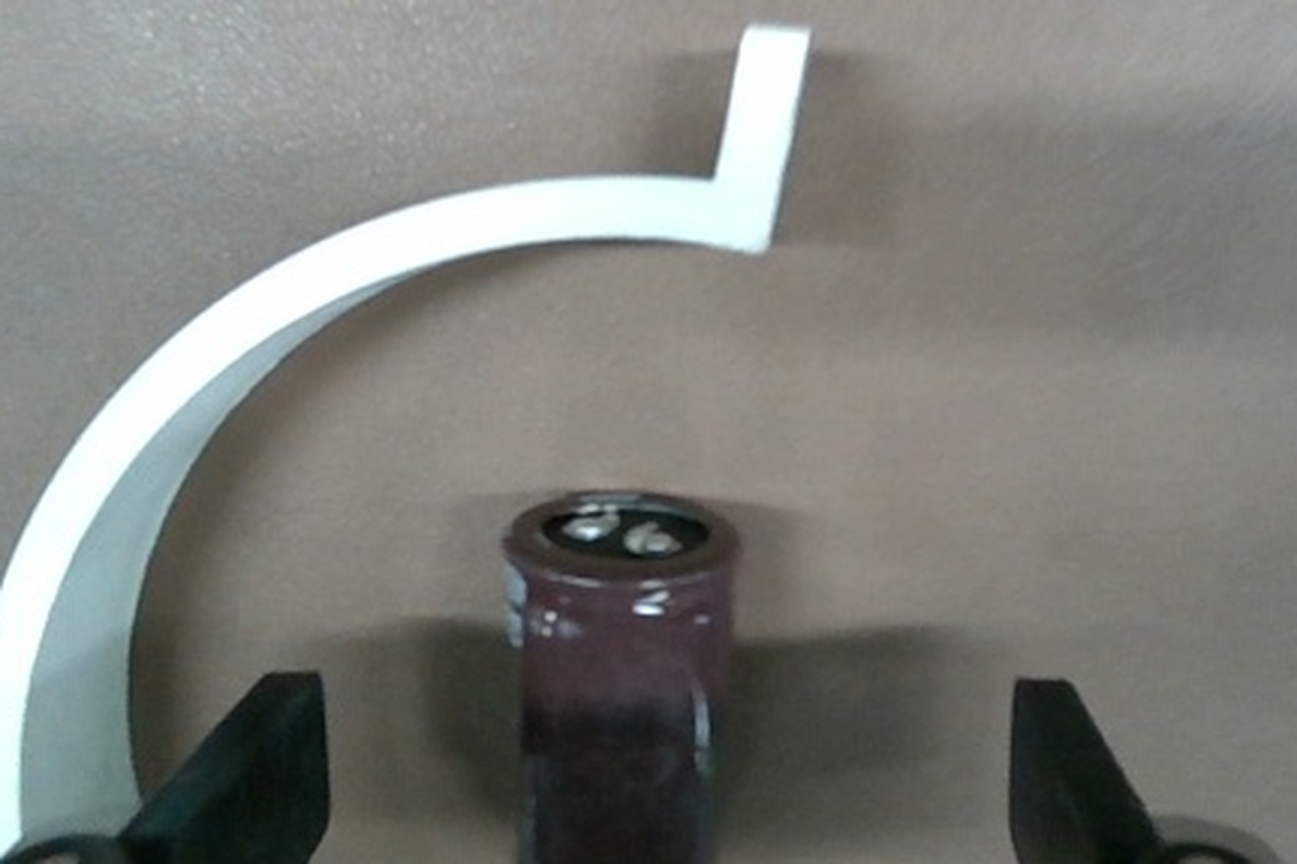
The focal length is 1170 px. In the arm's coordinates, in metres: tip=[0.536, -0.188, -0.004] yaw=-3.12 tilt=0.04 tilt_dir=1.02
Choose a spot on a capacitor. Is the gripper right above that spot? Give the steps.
Capacitor: at (618, 745)
Going straight down, the gripper lands at: (667, 743)
Error right in the image ≈ -0.003 m
Error up in the image ≈ 0.013 m
Image right, in the arm's axes = (cos(yaw), sin(yaw)) = (cos(-3.12), sin(-3.12)) = (-1.000, -0.022)
Image up, in the arm's axes = (-sin(yaw), cos(yaw)) = (0.022, -1.000)
Move = error right · image right + error up · image up = -0.003 · (-1.000, -0.022) + 0.013 · (0.022, -1.000) = (0.003, -0.013) m
New position = tip + move = (0.536, -0.188) + (0.003, -0.013) = (0.539, -0.201) m
Distance to move = √(0.003² + (-0.013)²) = 0.013 m
Lined up (within 0.02 m)? 0.013 < 0.02, so yes
